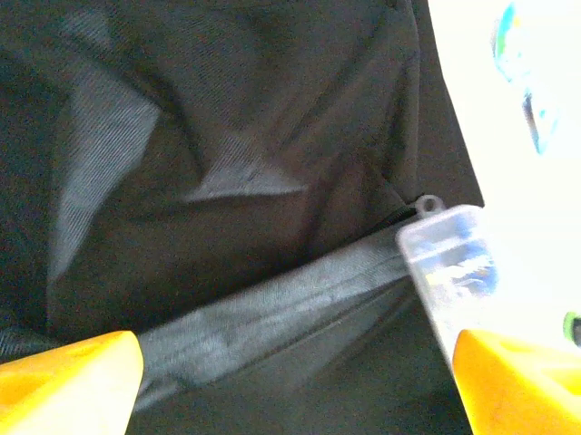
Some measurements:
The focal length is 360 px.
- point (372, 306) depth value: 22.7 cm.
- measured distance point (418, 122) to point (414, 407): 19.4 cm.
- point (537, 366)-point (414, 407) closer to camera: Point (537, 366).
